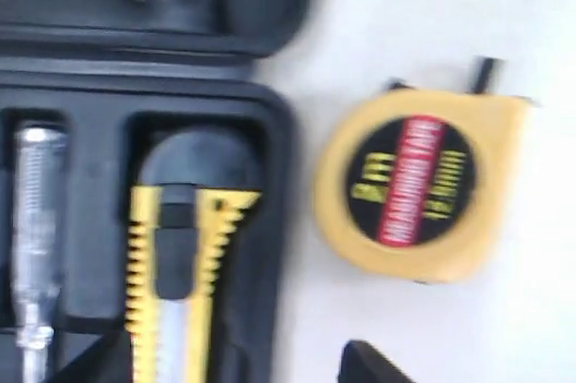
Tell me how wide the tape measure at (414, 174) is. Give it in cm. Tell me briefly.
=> About 5.3cm.
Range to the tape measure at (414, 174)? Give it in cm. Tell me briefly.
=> 16.2cm or so.
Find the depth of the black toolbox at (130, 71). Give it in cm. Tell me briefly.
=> Estimated at 15.8cm.
